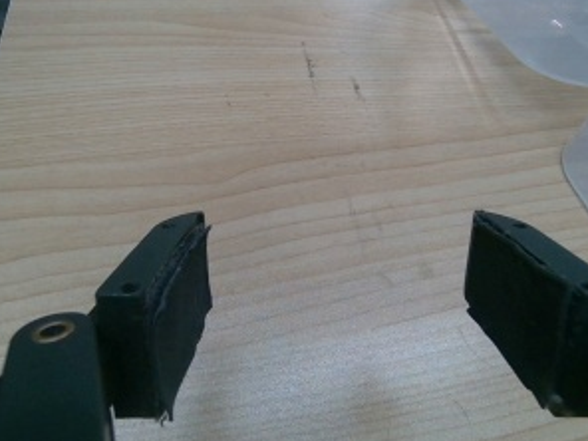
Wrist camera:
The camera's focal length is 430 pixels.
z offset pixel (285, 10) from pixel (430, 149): 5 cm
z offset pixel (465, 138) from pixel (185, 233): 12 cm
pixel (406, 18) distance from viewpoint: 26 cm
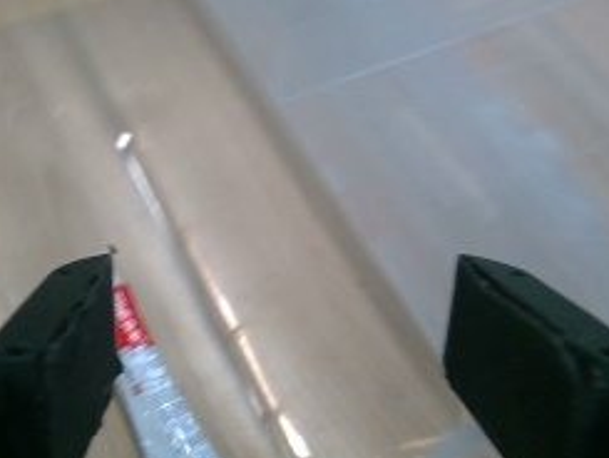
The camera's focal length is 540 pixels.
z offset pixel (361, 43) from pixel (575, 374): 27 cm
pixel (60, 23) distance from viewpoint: 31 cm
